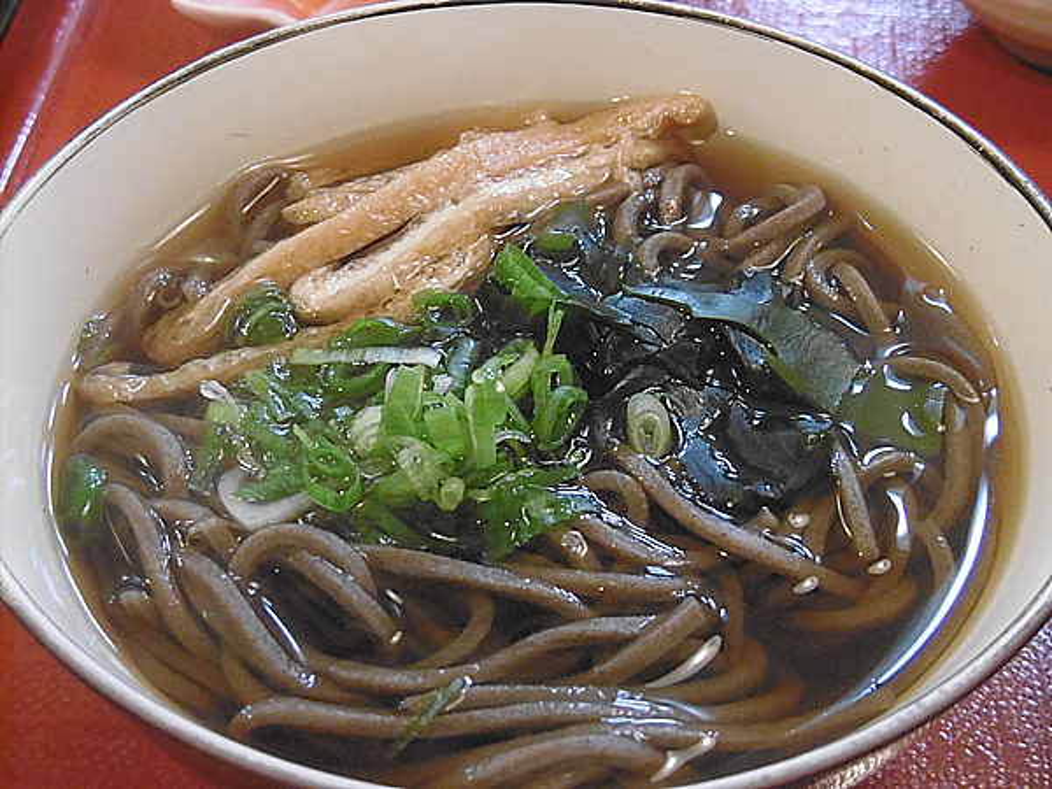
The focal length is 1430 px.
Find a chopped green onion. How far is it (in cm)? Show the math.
Location: (81, 500)
Edges: (79, 547), (83, 454)
Size in pixels = √((83 − 79)² + (547 − 454)²) = 93 px
Real size ≈ 1.4 cm
Depth = focal length × real size ÷ size in pixels = 1430 × 1.4 ÷ 93 = 21.5 cm
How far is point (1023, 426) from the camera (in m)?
0.224
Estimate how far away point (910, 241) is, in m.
0.252
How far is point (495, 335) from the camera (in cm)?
23.4
